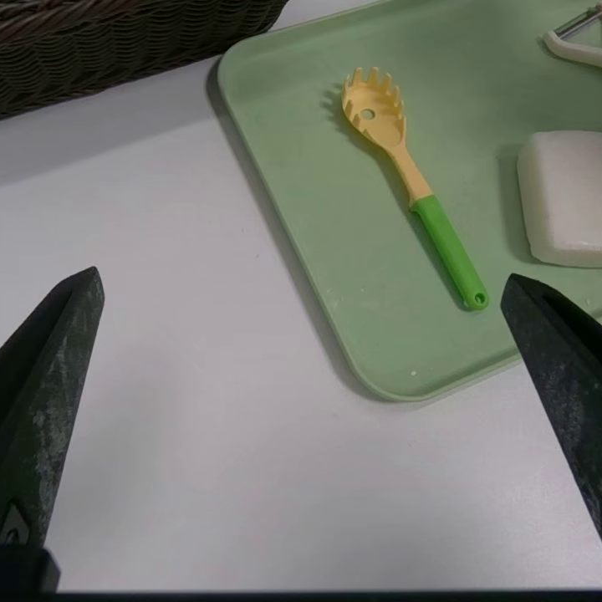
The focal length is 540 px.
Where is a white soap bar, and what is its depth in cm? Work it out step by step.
Location: (578, 195)
Opposite edges: (571, 132), (588, 267)
Span in pixels = √((588 - 571)² + (267 - 132)²) = 136 px
True span ≈ 8.6 cm
Depth = focal length · true span / span in pixels = 540 · 8.6 / 136 = 34.1 cm
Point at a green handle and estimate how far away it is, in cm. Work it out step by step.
Location: (425, 207)
Opposite edges: (421, 199), (483, 307)
Span in pixels = √((483 - 421)² + (307 - 199)²) = 125 px
True span ≈ 7.5 cm
Depth = focal length · true span / span in pixels = 540 · 7.5 / 125 = 32.4 cm
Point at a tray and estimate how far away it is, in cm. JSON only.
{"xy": [492, 93], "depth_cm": 37.6}
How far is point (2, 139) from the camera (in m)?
0.348
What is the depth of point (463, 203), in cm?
34.6
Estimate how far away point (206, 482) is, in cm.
28.5
